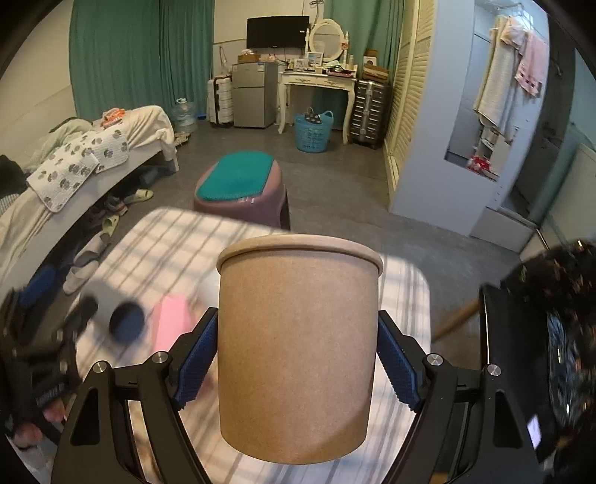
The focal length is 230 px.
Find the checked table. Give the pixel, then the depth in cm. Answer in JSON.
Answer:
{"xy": [406, 298], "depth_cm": 32.5}

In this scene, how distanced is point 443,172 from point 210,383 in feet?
4.435

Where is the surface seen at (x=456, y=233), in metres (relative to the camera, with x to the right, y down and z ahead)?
(1.056, -0.113, 1.262)

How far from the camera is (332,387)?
72 mm

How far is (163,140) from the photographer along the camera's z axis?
4.261 ft

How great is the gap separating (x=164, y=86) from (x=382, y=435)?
13.388ft

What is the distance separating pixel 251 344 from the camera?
3.07 inches

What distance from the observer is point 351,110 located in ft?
6.188

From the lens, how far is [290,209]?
4.291 feet

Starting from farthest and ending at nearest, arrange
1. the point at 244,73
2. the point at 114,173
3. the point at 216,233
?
the point at 244,73 → the point at 114,173 → the point at 216,233

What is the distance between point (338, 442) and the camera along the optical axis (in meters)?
0.065

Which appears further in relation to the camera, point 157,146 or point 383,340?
point 157,146

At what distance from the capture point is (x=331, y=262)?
87mm

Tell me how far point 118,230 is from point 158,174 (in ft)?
2.322

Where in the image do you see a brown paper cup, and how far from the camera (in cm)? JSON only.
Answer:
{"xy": [298, 343], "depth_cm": 7.5}

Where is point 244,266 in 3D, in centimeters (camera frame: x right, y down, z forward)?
(-2.1, 0.6, 8.9)

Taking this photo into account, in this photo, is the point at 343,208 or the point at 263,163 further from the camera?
the point at 343,208

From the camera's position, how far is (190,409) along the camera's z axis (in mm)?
202

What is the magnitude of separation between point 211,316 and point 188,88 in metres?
3.700
